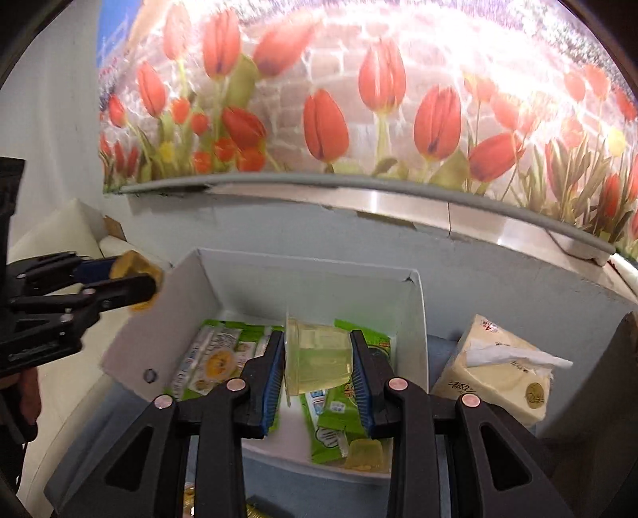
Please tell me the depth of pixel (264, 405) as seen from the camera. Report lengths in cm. 7.0
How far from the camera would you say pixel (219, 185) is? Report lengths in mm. 477
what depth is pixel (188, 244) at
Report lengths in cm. 59.8
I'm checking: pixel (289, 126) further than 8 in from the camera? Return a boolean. True
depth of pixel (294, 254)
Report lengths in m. 0.449
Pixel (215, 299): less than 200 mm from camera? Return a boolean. False
